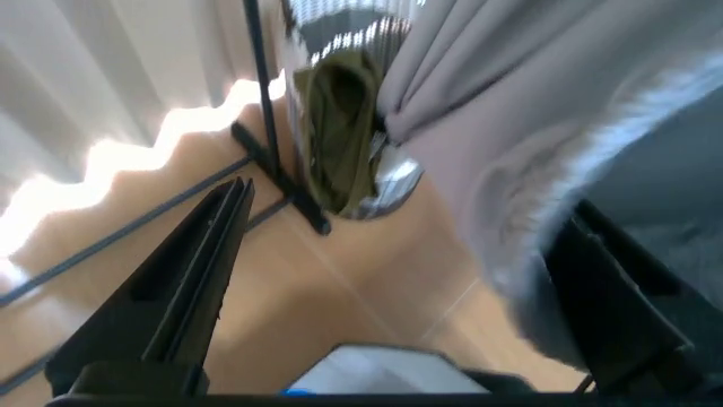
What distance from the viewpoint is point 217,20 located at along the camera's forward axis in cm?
79.6

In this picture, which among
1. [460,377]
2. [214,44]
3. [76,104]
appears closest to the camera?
[460,377]

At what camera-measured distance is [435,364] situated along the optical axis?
1.617 feet

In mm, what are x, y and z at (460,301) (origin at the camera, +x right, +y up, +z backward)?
(236, -223, -820)

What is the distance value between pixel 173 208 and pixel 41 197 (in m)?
0.272

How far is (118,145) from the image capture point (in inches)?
33.04

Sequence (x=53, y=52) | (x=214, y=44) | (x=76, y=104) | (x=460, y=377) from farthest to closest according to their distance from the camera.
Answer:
(x=214, y=44), (x=76, y=104), (x=53, y=52), (x=460, y=377)

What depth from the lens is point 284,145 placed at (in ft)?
2.943

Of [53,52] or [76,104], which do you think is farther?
[76,104]

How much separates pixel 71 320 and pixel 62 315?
2.1 cm

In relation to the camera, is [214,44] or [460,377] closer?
[460,377]

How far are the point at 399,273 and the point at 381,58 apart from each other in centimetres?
50.9

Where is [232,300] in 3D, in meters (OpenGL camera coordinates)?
(-0.254, -0.204, -0.759)

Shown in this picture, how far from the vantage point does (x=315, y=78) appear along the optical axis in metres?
0.424

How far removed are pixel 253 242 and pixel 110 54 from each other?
45.7 centimetres

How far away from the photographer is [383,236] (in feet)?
2.845

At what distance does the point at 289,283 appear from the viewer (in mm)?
790

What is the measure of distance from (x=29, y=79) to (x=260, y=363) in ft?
2.146

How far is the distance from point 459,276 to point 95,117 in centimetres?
85.4

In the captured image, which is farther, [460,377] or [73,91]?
[73,91]

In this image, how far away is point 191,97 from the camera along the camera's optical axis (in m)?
0.885

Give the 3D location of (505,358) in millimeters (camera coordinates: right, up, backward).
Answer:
(322, -336, -777)

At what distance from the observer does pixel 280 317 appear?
75.6cm
